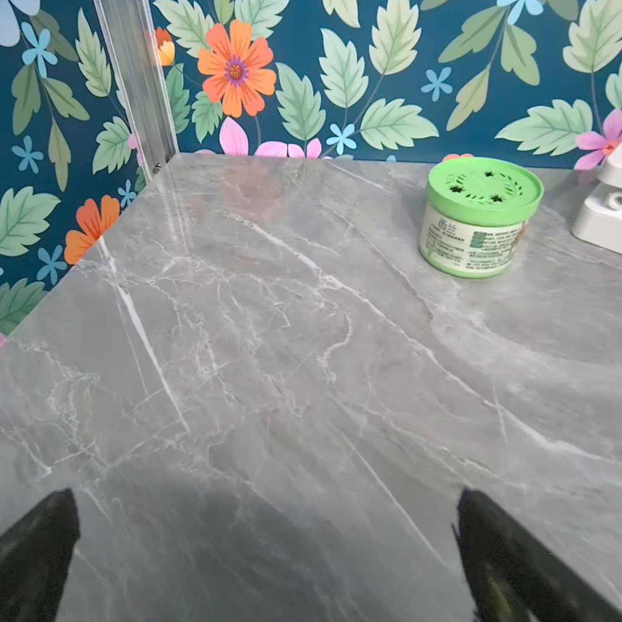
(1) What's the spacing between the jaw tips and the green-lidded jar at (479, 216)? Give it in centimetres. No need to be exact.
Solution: Approximately 22 cm
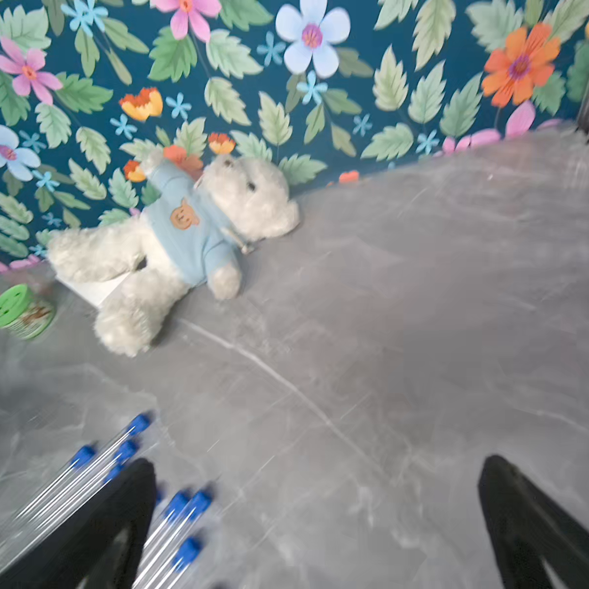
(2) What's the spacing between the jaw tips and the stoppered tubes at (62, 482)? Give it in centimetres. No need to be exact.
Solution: Approximately 40 cm
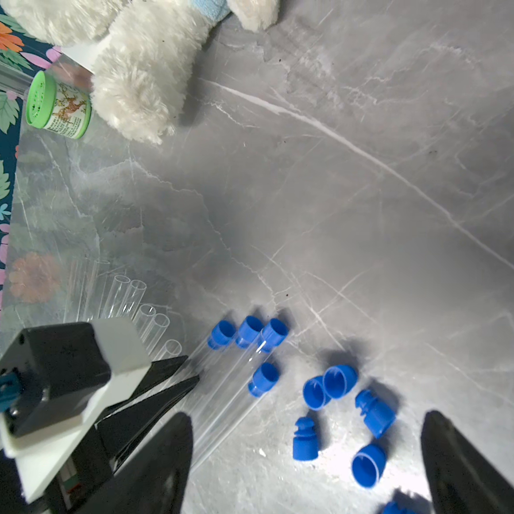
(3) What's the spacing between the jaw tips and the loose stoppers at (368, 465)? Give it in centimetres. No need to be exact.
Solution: Approximately 9 cm
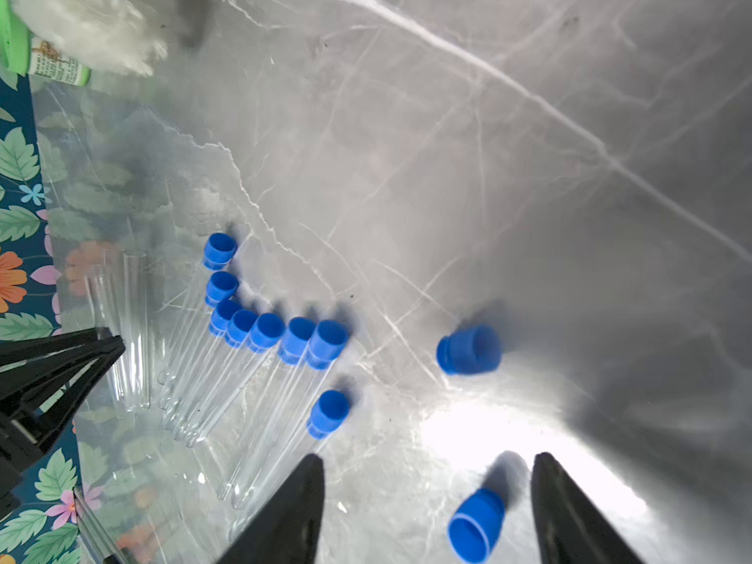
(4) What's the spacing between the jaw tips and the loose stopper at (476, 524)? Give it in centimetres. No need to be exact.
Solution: Approximately 3 cm
